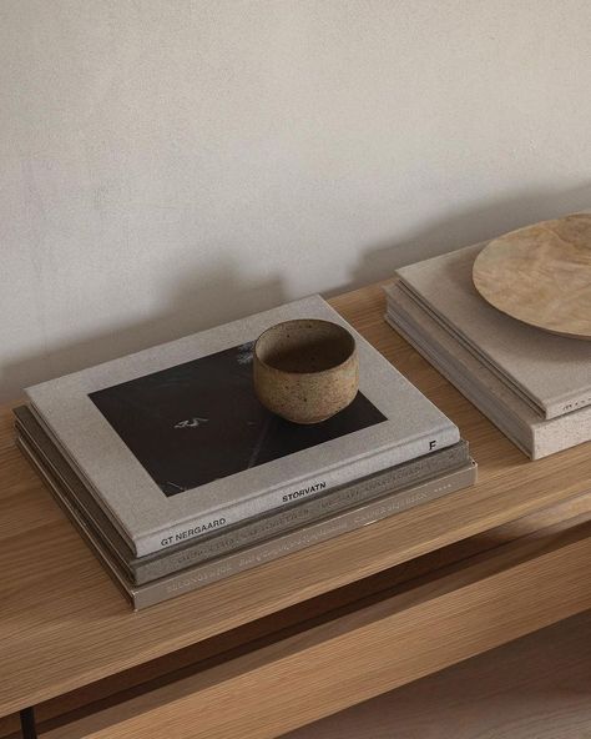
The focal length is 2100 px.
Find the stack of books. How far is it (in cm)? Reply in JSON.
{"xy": [228, 457], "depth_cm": 168.0}
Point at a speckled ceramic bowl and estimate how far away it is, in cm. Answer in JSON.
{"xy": [306, 370], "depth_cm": 173.5}
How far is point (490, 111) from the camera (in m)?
1.903
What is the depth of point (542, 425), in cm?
171.2
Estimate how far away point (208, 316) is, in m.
1.895
